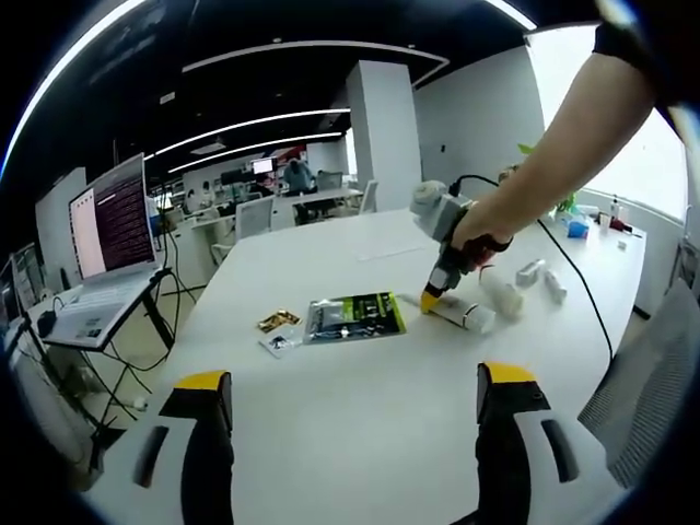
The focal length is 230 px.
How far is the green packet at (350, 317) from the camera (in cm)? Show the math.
Physical size ≈ 16.1 cm
Opposite edges: (306, 323), (400, 312)
Size in the image = √((400 − 306)² + (323 − 312)²) = 95 px
Distance from the camera = focal length × physical size / size in the image = 230 × 16.1 / 95 = 39.0 cm
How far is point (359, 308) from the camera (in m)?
0.407
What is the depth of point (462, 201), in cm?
29.5
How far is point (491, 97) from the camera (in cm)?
205.2
